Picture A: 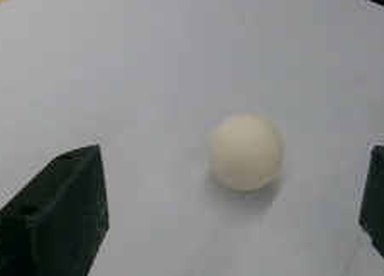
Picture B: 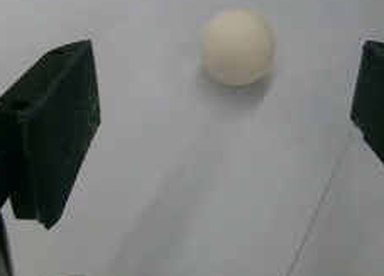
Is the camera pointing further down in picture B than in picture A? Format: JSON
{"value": "yes"}
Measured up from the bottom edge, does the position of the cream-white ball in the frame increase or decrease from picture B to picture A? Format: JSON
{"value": "decrease"}
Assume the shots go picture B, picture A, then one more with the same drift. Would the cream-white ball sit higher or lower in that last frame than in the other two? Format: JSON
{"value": "lower"}
